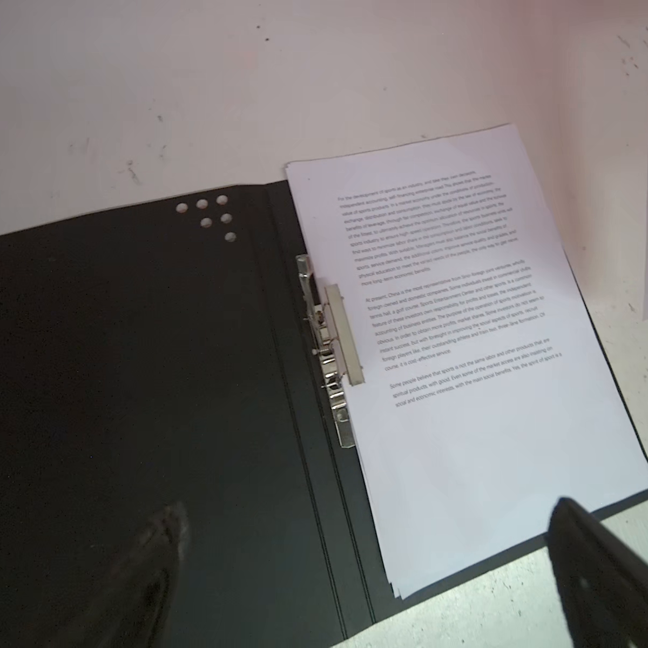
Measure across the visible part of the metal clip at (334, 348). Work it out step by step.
Physical size ≈ 3.1 cm
Edge pixels: (313, 354), (353, 343)
Size in pixels = √((353 - 313)² + (354 - 343)²) = 41 px
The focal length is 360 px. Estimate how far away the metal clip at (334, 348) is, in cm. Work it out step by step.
Distance from the camera = focal length × physical size / size in pixels = 360 × 3.1 / 41 = 27.2 cm
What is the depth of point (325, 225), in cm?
29.3
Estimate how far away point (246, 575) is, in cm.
23.2
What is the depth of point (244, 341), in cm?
26.4
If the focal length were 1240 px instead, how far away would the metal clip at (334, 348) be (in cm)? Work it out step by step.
Distance from the camera = focal length × physical size / size in pixels = 1240 × 3.1 / 41 = 93.8 cm
